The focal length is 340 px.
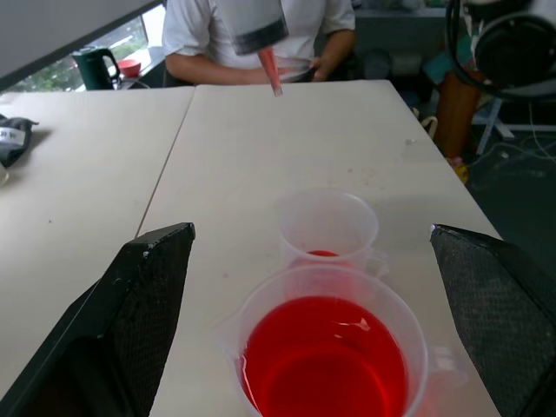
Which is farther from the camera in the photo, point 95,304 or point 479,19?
point 479,19

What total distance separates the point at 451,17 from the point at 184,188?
33.5 cm

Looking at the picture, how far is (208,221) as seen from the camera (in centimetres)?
39.0

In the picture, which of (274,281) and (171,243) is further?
(274,281)

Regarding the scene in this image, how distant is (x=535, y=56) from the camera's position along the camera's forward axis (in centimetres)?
22.7

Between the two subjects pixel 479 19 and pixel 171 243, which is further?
pixel 479 19

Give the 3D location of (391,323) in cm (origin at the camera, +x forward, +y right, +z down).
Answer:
(19.0, 6.2, 6.4)

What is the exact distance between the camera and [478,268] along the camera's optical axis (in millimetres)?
78

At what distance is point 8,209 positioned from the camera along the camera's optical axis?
41.7 cm

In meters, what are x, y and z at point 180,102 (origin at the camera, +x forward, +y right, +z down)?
(0.658, -0.190, -0.205)

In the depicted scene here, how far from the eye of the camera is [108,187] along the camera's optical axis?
0.45 meters

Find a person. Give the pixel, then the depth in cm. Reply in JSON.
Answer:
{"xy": [198, 68], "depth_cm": 92.7}

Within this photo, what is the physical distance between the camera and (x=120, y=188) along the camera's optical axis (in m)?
0.45

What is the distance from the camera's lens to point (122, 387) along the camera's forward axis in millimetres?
61

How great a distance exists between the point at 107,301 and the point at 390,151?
48.8cm

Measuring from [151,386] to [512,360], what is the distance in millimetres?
72

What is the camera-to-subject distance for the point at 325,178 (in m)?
0.45

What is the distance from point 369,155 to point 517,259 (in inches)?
17.12
